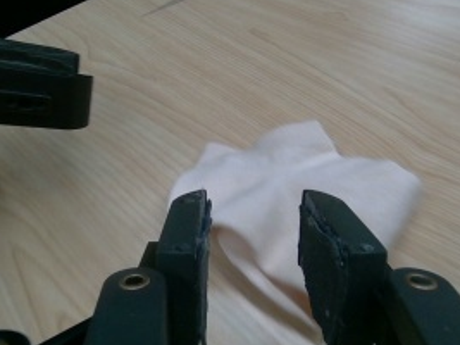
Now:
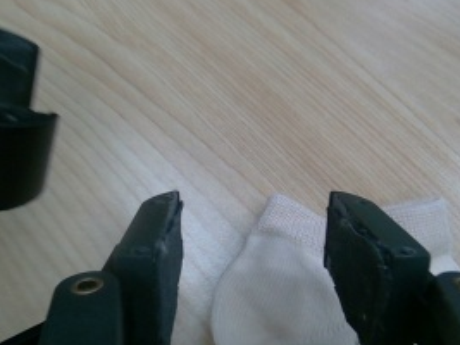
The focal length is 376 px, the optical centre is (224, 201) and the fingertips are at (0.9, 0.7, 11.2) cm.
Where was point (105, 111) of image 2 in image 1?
[141, 119]
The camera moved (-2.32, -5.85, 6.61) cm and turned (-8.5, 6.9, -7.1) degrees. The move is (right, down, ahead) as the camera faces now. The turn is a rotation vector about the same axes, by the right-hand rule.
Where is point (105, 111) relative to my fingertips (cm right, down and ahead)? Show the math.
Match in image 1: (141, 119)
Lens distortion: small
With the camera's turn undone = (141, 119) rotated by (8.5, -6.9, 7.1) degrees = (102, 41)
Disparity in y = 41 − 111 = -70 px
Pixels from centre = 41 − 201 = -160 px
Depth = (focal length × move down − pixels from centre × move ahead) ÷ disparity = (376 × (-5.85) − (-160) × 6.61) ÷ (-70) = (-2199.6 − (-1057.6)) ÷ (-70) = -1142 ÷ (-70) = 16.3 cm
Right of the camera = (x − centre x) × depth ÷ focal length = (105 − 224) × 16.3 ÷ 376 = -5.2 cm
Down from the camera = (y − centre y) × depth ÷ focal length = (111 − 201) × 16.3 ÷ 376 = -3.9 cm
Offset = (right, down, depth) − fingertips = (-5.2, -3.9, 16.3) − (0.9, 0.7, 11.2) = (-6.1, -4.6, 5.1) cm
Is that point where the fingertips would close? no
